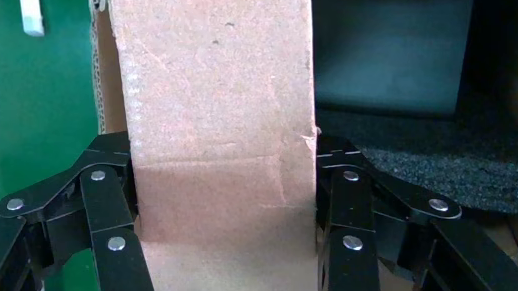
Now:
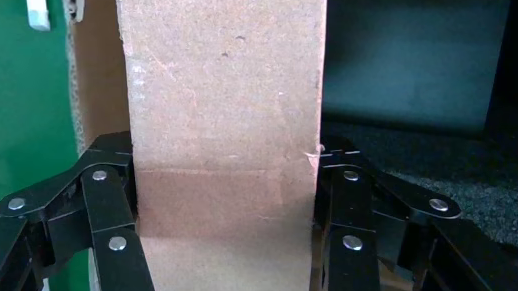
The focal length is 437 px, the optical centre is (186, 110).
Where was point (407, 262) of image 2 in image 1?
on the gripper
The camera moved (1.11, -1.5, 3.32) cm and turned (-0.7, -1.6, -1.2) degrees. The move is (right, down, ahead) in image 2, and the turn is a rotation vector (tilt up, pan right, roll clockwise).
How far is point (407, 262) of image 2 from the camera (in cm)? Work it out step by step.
In image 1: it moves with the camera, so can't triangulate
Estimated depth ≈ 11.6 cm
